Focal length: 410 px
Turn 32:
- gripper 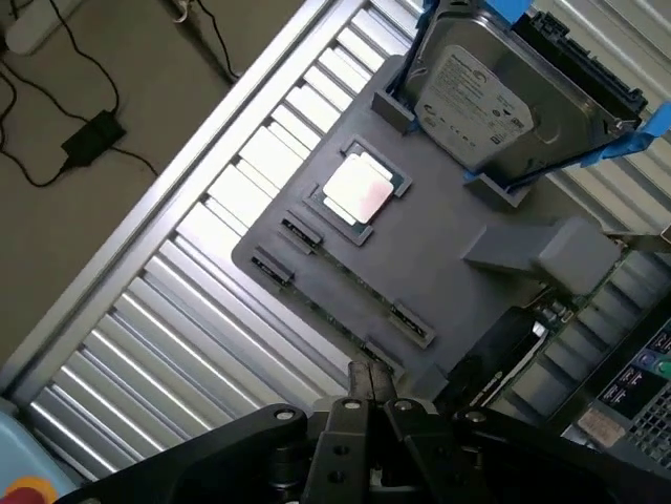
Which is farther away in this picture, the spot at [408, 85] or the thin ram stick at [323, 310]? The more distant is the thin ram stick at [323, 310].
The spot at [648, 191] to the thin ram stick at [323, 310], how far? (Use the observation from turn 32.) Estimated: 0.276 m.
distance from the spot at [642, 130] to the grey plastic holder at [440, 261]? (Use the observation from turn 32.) I get 0.170 m.
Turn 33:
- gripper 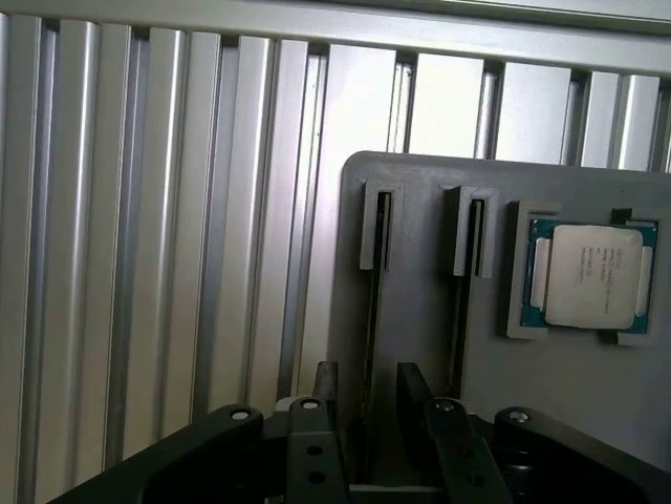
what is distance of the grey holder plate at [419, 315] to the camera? It's roughly 0.182 m from the lens.
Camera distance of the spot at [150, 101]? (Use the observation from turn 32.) Looks like 1.193 m.
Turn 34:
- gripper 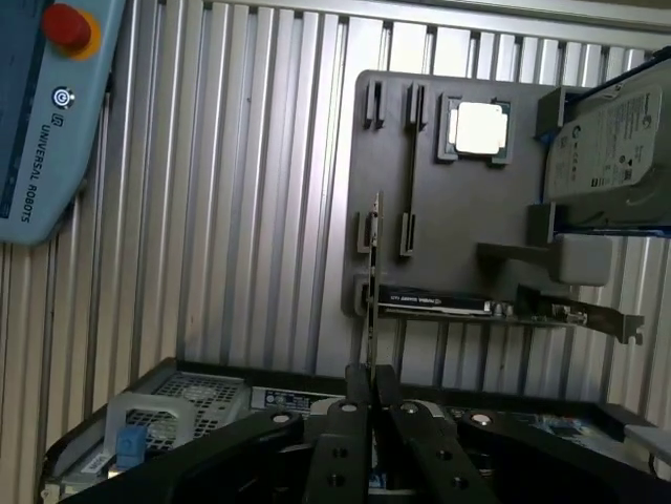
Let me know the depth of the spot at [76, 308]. I'd say 0.365 m.
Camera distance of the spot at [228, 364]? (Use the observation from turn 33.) It's about 0.191 m away.
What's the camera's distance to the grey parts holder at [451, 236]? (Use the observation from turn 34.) I'd estimate 0.366 m.
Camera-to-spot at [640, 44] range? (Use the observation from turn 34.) Somewhere near 0.372 m.
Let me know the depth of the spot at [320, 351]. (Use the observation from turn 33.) Roughly 0.188 m.
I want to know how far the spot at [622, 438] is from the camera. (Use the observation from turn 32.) Its depth is about 0.271 m.
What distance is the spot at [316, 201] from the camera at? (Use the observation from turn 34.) About 0.369 m from the camera.
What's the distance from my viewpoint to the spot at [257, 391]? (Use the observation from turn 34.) 0.361 m, roughly.
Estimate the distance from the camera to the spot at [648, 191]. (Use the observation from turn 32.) Approximately 0.326 m.
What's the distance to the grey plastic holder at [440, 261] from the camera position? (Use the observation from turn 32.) 0.321 m or so.
